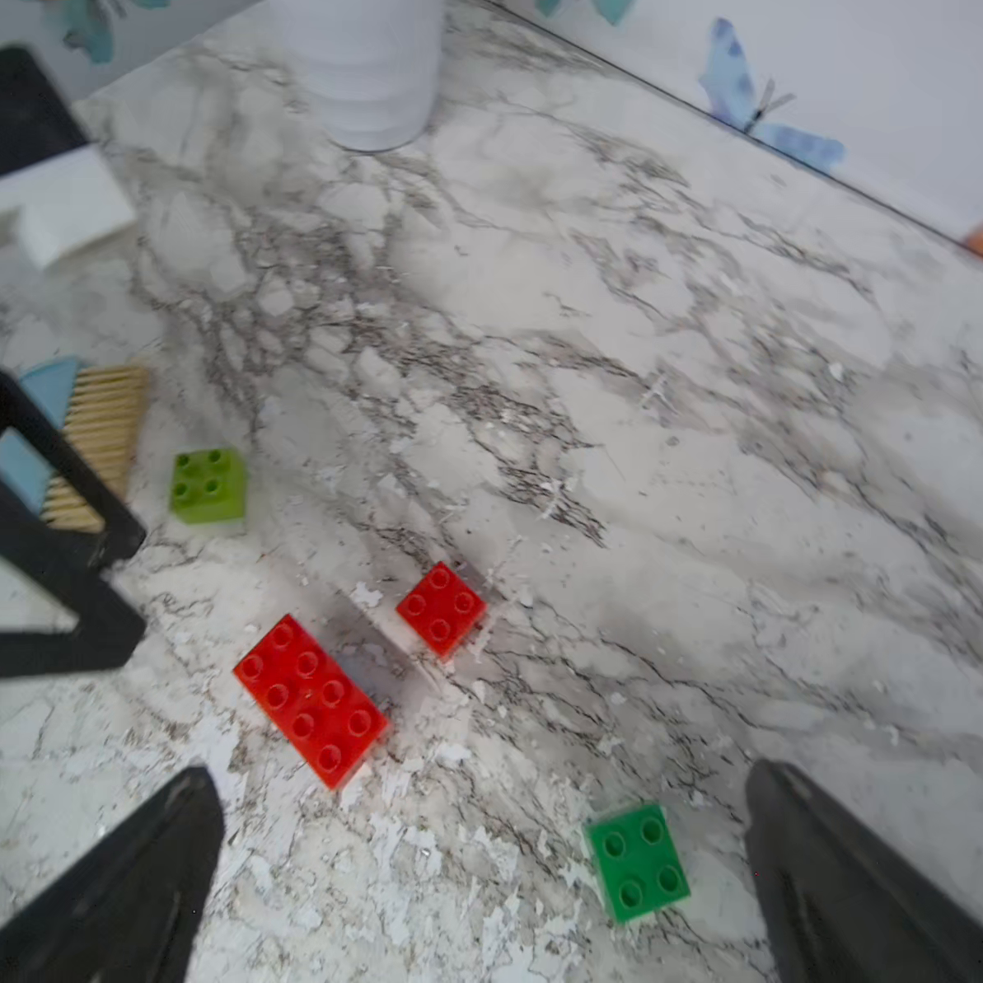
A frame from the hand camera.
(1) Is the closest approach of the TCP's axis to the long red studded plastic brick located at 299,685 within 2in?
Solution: nope
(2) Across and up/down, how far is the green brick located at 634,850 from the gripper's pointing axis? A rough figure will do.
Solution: The alignment correction needed for the green brick located at 634,850 in gripper coordinates is 6cm to the right and 13cm down.
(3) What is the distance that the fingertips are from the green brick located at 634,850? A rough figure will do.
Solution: Around 16cm to the green brick located at 634,850.
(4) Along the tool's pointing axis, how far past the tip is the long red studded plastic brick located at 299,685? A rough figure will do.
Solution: It's 11cm.
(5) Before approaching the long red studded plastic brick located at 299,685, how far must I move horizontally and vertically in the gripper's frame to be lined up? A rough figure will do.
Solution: Move the gripper 7cm to the left and 8cm down.
